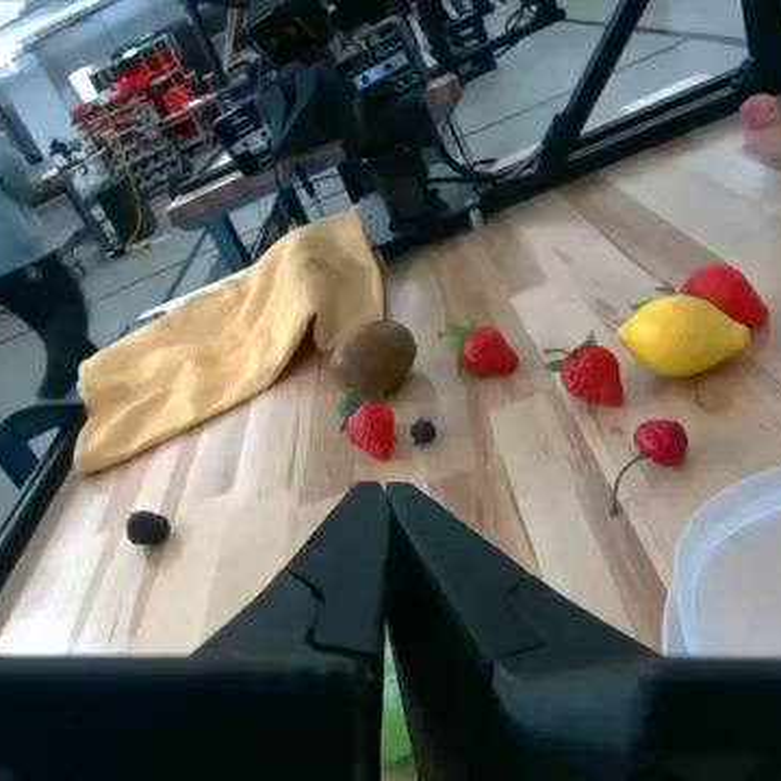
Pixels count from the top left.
> Going from the red berry at column 372, row 419 to the red strawberry at column 719, row 283, what are the camera-frame left/right, up/down and forward/back distances? Measure in mm. No need to be exact. Use signs: + is left and up and forward.
-188, +77, -47
> In this photo, with respect to the brown kiwi, does the red strawberry at column 719, row 283 appear left or right?
right
> Is the 30 mm finger gap too small to fit the brown kiwi? Answer yes or no.
Yes.
